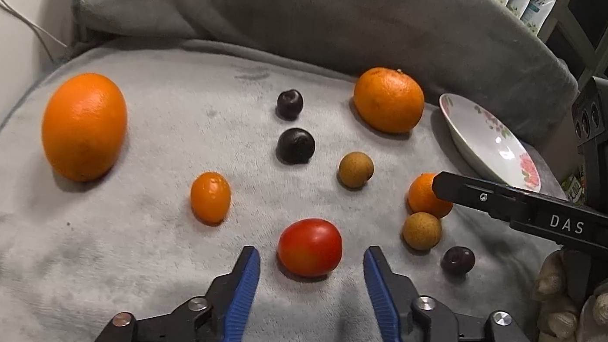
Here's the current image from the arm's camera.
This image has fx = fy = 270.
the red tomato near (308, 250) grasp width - 3.2 centimetres
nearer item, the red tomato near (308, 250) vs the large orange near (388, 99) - the red tomato
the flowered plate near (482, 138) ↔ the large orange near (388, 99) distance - 20.5 centimetres
